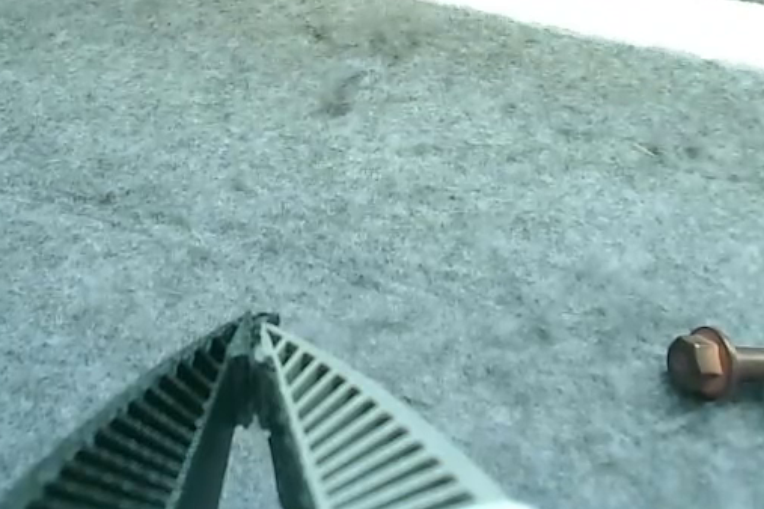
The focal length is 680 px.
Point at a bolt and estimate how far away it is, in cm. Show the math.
Location: (707, 366)
Edge pixels: (708, 399), (729, 341)
Size in pixels = √((729 − 708)² + (399 − 341)²) = 62 px
Physical size ≈ 1.7 cm
Depth = focal length × physical size / size in pixels = 680 × 1.7 / 62 = 18.6 cm
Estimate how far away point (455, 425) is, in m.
0.19
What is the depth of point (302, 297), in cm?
21.9
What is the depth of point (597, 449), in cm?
18.9
